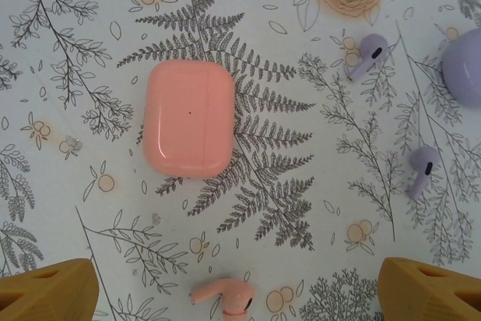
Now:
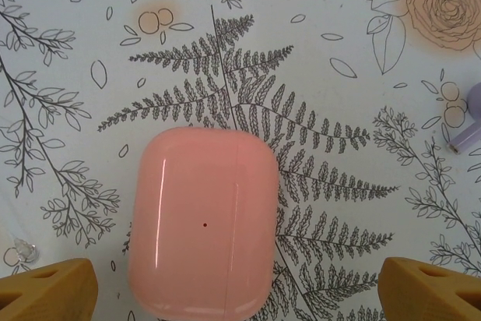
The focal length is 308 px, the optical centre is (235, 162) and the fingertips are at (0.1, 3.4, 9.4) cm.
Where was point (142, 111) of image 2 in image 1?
[145, 55]
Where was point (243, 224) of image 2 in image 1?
[213, 116]
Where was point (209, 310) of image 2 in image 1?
[194, 167]
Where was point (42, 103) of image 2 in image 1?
[78, 49]
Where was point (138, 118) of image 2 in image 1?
[143, 59]
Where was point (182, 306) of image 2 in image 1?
[178, 165]
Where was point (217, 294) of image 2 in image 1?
[198, 157]
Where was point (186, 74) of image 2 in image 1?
[173, 31]
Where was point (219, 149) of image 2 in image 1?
[197, 71]
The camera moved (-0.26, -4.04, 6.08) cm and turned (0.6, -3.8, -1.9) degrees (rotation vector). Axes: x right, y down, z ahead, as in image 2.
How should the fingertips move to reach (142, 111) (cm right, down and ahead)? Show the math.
Match in image 1: (145, 55)
Lens distortion: small
Without the rotation = (145, 55) rotated by (-0.6, 3.8, 1.9) degrees = (171, 58)
Disparity in y = 58 − 111 = -53 px
Pixels from centre = 58 − 162 = -104 px
Depth = (focal length × move down − pixels from centre × move ahead) ÷ disparity = (308 × (-4.04) − (-104) × 6.08) ÷ (-53) = (-1244.32 − (-632.32)) ÷ (-53) = -612 ÷ (-53) = 11.5 cm
Right of the camera = (x − centre x) × depth ÷ focal length = (142 − 235) × 11.5 ÷ 308 = -3.5 cm
Down from the camera = (y − centre y) × depth ÷ focal length = (111 − 162) × 11.5 ÷ 308 = -1.9 cm
Offset = (right, down, depth) − fingertips = (-3.5, -1.9, 11.5) − (0.1, 3.4, 9.4) = (-3.6, -5.3, 2.1) cm
Between the fingers? no
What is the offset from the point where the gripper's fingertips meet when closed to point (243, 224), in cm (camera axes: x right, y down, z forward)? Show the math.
Match in image 1: (213, 116)
Lens distortion: small
Without the rotation = (213, 116) rotated by (-0.6, 3.8, 1.9) degrees = (235, 119)
Disparity in y = 119 − 224 = -105 px
Pixels from centre = 119 − 162 = -43 px
Depth = (focal length × move down − pixels from centre × move ahead) ÷ disparity = (308 × (-4.04) − (-43) × 6.08) ÷ (-105) = (-1244.32 − (-261.44)) ÷ (-105) = -982.88 ÷ (-105) = 9.4 cm
Right of the camera = (x − centre x) × depth ÷ focal length = (243 − 235) × 9.4 ÷ 308 = 0.2 cm
Down from the camera = (y − centre y) × depth ÷ focal length = (224 − 162) × 9.4 ÷ 308 = 1.9 cm
Offset = (right, down, depth) − fingertips = (0.2, 1.9, 9.4) − (0.1, 3.4, 9.4) = (0.1, -1.5, 0.0) cm
Between the fingers? maybe
